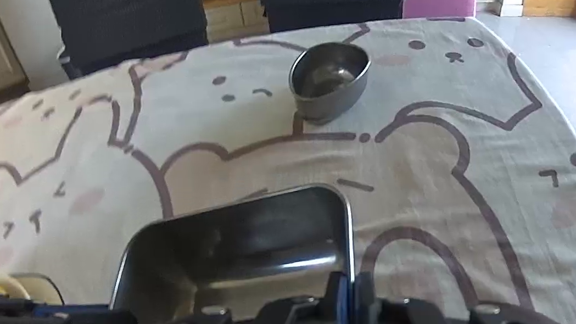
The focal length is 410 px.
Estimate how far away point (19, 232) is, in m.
0.36
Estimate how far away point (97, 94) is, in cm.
52.2
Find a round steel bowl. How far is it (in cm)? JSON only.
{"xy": [330, 76], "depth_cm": 48.5}
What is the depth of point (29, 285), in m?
0.27
